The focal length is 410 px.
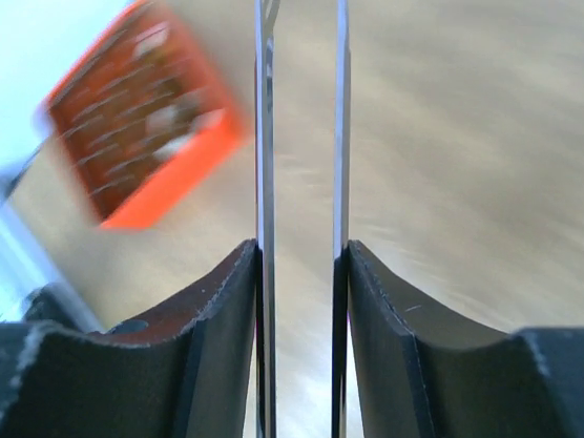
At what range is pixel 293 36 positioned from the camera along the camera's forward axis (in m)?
0.43

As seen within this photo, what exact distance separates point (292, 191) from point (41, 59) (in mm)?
392

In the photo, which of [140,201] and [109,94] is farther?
[109,94]

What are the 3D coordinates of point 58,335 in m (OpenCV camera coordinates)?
(-0.020, 0.010, 0.035)

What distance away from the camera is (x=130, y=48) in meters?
0.45

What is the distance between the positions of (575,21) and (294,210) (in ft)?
0.96

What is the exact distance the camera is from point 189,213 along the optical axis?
17.93 inches

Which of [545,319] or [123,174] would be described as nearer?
[545,319]

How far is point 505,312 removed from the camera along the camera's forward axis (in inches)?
12.92

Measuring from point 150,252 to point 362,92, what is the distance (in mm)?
289

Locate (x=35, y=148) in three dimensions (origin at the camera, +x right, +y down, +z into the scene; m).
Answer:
(-0.377, -0.103, 0.606)

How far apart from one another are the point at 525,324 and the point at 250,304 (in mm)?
291

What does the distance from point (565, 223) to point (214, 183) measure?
33.0cm

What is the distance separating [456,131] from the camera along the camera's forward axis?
1.182 feet

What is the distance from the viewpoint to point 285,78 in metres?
0.43

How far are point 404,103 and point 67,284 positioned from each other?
1.470 feet

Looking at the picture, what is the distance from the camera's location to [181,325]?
0.07 metres

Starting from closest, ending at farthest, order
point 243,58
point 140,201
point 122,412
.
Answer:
point 122,412 → point 140,201 → point 243,58

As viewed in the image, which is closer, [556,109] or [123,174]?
[556,109]

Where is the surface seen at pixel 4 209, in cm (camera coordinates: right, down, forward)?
(-40.0, -1.3, 57.5)

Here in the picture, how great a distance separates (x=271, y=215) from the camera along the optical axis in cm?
41.7

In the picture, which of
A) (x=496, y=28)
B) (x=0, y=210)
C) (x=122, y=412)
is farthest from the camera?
(x=0, y=210)

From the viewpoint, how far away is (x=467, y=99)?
1.181ft
